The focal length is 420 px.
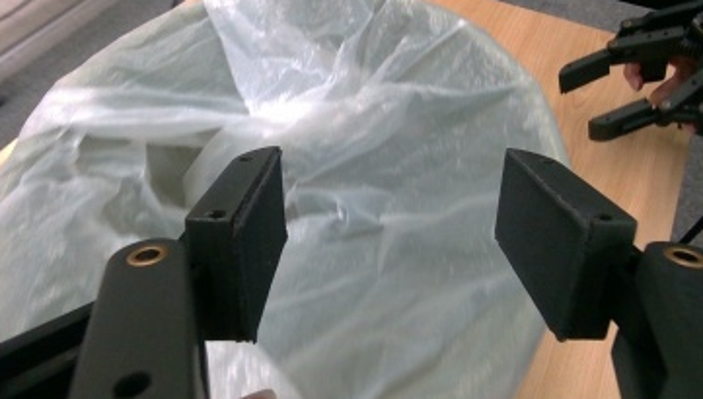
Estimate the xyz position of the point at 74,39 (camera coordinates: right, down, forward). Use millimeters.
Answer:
(-982, -568, 1520)

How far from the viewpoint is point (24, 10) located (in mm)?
1622

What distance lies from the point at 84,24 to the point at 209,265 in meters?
1.873

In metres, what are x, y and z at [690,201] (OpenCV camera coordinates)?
(0.882, 0.005, 1.058)

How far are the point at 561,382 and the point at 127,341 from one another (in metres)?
0.314

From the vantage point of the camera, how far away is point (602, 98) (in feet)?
1.383

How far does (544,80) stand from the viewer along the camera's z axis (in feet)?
1.443

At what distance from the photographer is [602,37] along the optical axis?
1.534 ft

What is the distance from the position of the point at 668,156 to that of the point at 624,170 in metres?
0.048

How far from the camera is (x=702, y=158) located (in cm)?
111.6

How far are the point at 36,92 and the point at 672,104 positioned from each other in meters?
1.696

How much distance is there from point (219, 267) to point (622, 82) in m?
0.487

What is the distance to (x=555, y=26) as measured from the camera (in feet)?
1.583

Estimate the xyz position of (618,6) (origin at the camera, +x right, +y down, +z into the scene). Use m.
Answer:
(0.922, -0.667, 1.404)

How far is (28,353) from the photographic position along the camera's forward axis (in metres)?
0.070

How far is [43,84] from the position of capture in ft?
4.631

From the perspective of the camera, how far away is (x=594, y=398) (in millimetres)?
287
